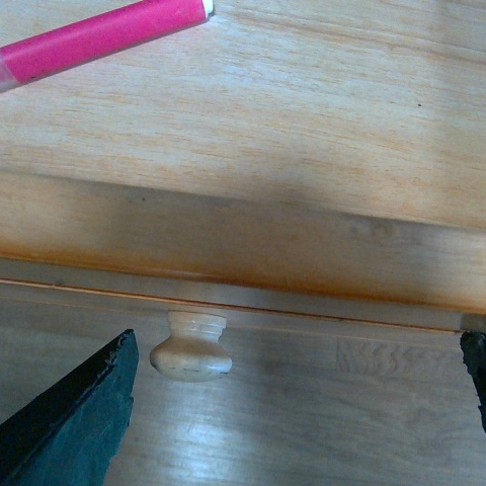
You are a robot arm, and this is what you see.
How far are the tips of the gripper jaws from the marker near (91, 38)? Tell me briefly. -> 14.3 cm in a straight line.
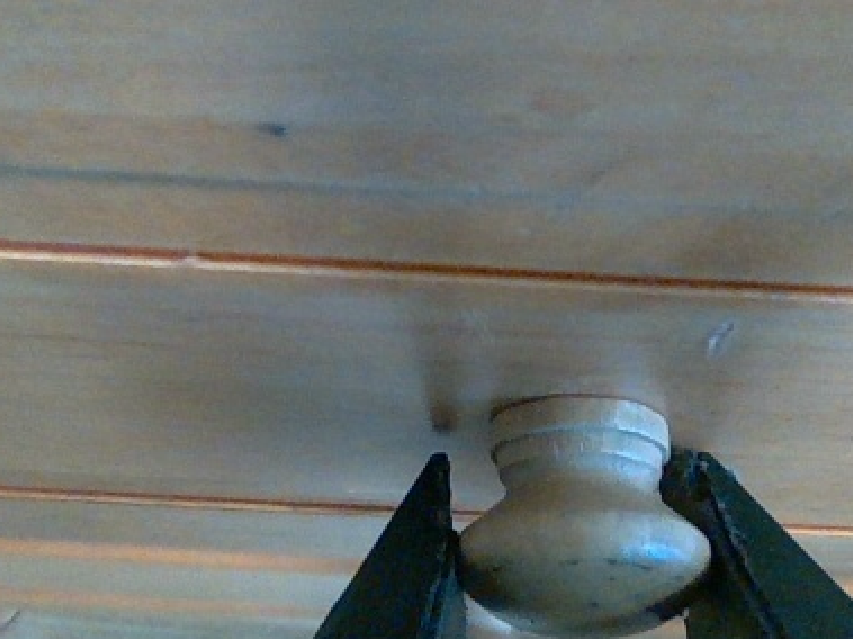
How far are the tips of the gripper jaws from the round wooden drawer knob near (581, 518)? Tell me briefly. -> 2.2 cm in a straight line.
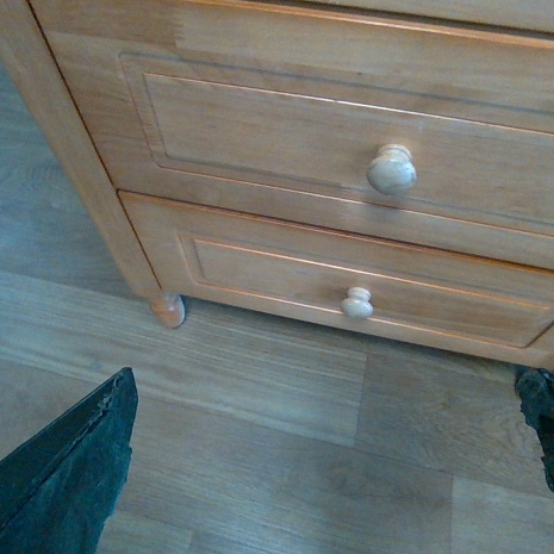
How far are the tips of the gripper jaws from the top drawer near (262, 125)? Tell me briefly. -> 18.4 cm in a straight line.
